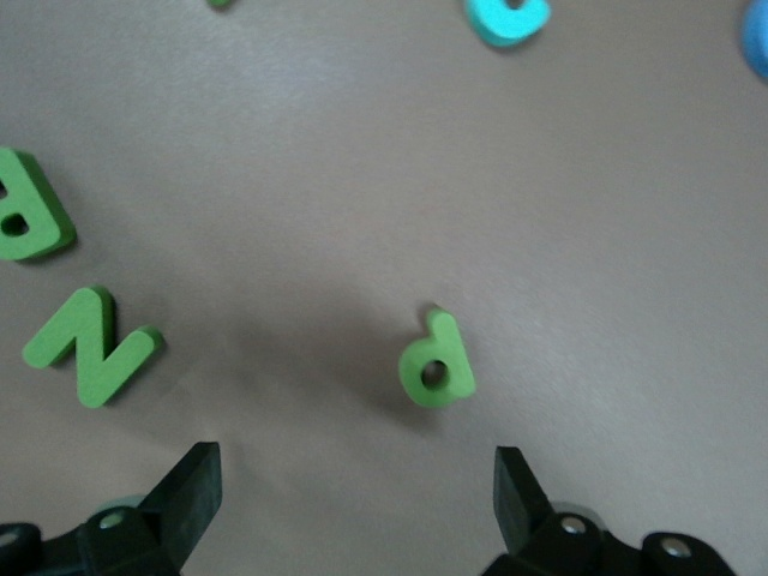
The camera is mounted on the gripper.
What two moves in the plane normal to the approach direction would put the TCP in line with the small green letter at (441, 353)? A rough figure will do.
=> The move is 3cm to the right and 4cm up.
